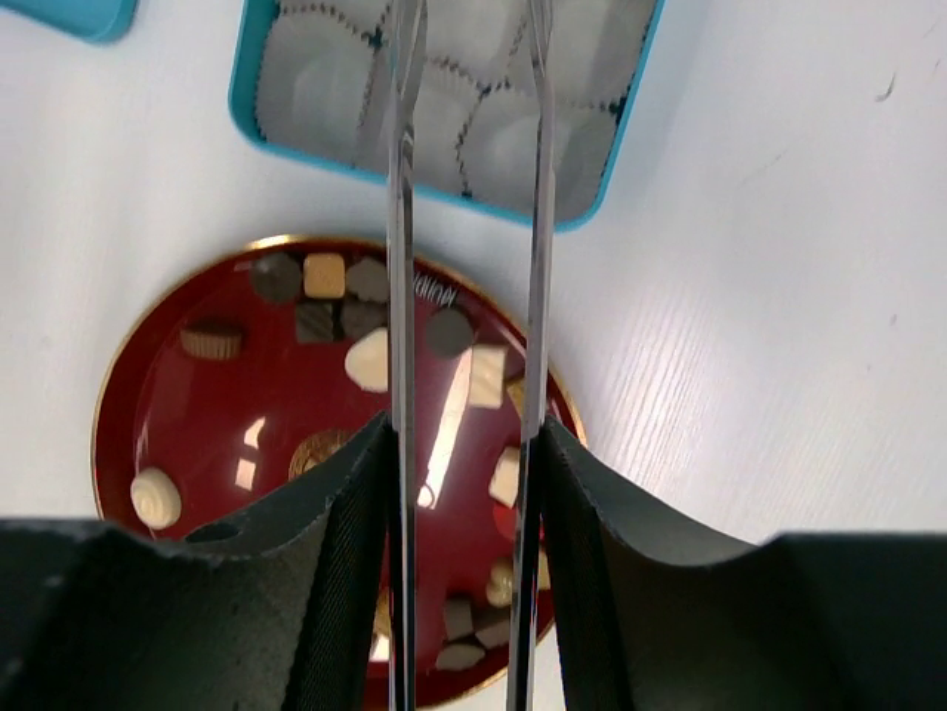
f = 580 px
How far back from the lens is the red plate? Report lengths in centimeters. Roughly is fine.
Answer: ~36 centimeters
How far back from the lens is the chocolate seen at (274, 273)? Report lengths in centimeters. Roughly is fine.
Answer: ~32 centimeters
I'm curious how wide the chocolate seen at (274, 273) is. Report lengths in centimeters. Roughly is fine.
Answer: ~3 centimeters
